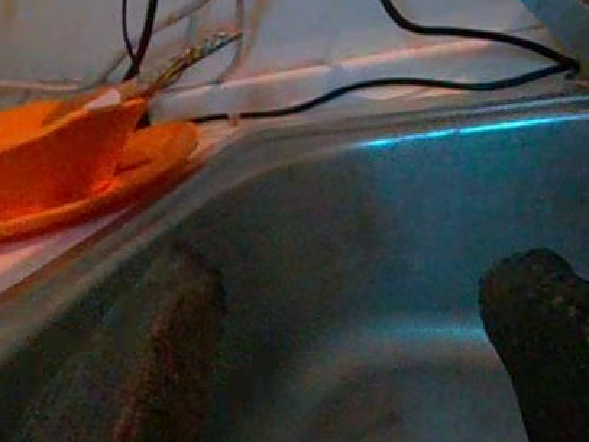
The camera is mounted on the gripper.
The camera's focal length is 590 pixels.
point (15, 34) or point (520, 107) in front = point (520, 107)
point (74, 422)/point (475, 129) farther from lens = point (475, 129)
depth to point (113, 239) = 32.2 centimeters
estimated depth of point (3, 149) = 31.9 centimeters
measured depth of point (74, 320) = 26.8 centimeters
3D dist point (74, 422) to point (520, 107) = 35.9 centimeters
